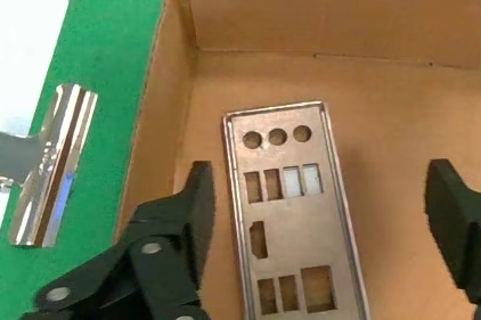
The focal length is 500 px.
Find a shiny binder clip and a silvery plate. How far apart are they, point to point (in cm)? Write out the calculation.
Shiny binder clip: at (14, 164), depth ≈ 20.9 cm
Silvery plate: at (293, 241), depth ≈ 20.5 cm
Offset in the image plane ≈ 12.2 cm
Depth offset = 20.9 - 20.5 = 0.4 cm
Straight-line distance = sqrt(offset in the image plane^2 + depth offset^2) = sqrt(12.2^2 + 0.4^2) = 12.2 cm
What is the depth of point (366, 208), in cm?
21.4
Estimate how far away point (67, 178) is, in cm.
21.4
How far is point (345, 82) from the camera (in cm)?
23.7
